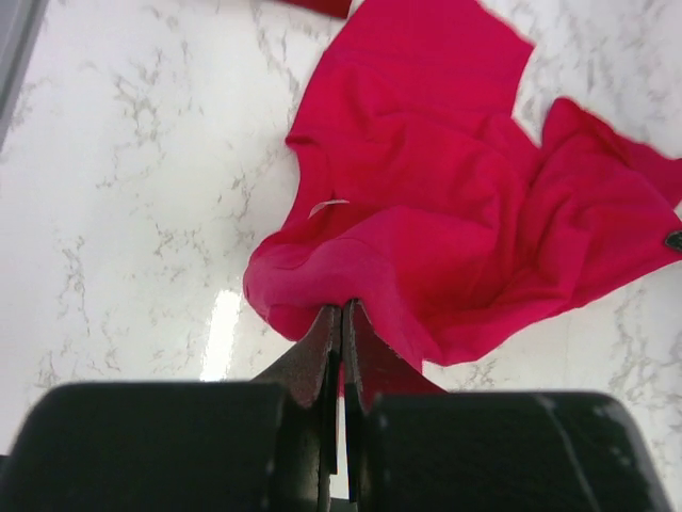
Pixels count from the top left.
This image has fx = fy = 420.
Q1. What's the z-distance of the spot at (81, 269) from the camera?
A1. approximately 38.2 cm

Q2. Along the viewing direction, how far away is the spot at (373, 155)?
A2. approximately 41.8 cm

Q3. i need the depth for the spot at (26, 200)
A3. approximately 38.3 cm

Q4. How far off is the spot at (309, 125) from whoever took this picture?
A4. approximately 41.9 cm

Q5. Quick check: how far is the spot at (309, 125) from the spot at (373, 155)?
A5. approximately 7.1 cm

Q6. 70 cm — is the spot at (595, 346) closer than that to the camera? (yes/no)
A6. yes

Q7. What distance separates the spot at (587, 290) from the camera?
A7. approximately 39.9 cm

